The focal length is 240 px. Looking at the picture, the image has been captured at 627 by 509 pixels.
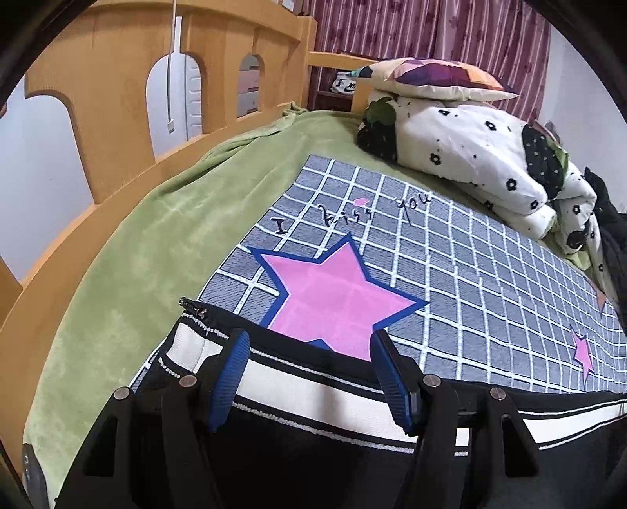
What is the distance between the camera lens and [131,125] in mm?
194

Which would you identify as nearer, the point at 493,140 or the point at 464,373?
the point at 464,373

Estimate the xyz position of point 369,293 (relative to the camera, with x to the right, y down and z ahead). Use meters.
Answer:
(0.058, 0.020, 0.229)

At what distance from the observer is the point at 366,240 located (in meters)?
0.285

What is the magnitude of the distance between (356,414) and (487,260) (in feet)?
0.993

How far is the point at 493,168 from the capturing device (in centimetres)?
32.3

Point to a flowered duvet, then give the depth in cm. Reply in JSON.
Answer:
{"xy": [470, 153], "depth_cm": 33.4}

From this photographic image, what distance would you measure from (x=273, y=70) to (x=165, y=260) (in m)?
0.597

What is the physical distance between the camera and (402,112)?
0.397 meters

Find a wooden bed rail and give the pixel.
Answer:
(98, 98)

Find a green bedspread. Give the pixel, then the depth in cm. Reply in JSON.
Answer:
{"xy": [156, 234], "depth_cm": 24.2}

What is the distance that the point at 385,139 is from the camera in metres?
0.458

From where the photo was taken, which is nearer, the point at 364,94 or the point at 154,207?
the point at 154,207

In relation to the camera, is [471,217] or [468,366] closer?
[468,366]

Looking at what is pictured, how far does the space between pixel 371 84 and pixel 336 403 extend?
67.7 centimetres

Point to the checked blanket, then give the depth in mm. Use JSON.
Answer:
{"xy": [450, 274], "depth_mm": 264}

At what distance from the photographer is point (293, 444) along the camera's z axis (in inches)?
4.86

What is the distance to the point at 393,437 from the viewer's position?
0.436 feet

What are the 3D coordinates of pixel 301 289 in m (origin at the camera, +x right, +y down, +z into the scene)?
(-0.008, 0.015, 0.222)

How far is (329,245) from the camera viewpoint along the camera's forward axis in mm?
269

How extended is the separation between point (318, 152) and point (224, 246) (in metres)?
0.328

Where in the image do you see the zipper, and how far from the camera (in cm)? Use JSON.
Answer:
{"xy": [192, 307], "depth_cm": 15.9}
